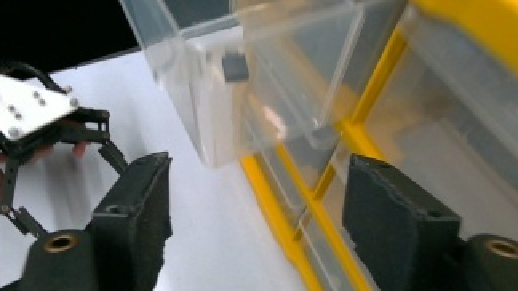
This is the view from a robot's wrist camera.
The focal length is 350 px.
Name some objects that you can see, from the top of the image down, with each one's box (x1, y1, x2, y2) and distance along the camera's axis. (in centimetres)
1. clear plastic box: [246, 123, 305, 227]; 30.7 cm
2. clear plastic box: [285, 126, 339, 190]; 25.6 cm

